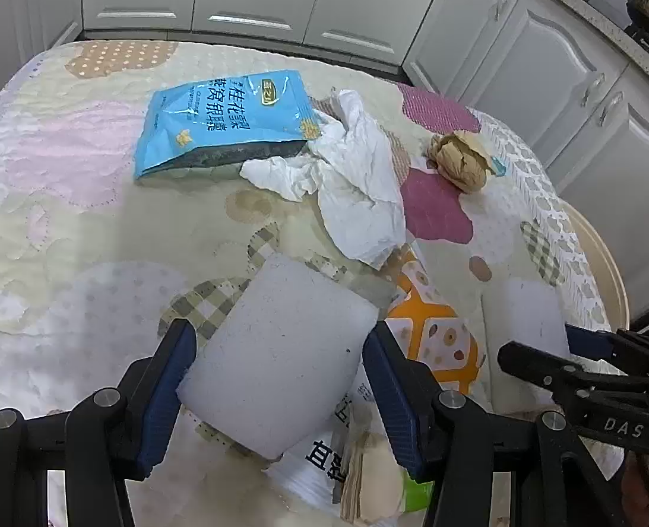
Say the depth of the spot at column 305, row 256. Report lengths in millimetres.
I'd say 210 millimetres.
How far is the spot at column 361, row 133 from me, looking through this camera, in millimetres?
I'd say 238 millimetres.
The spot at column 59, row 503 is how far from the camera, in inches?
Approximately 4 inches.
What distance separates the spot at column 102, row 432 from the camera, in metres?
0.06 metres from the camera.
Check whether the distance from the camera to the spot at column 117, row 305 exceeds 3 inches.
Yes.
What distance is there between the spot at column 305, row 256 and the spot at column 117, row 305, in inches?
I'd say 4 inches.
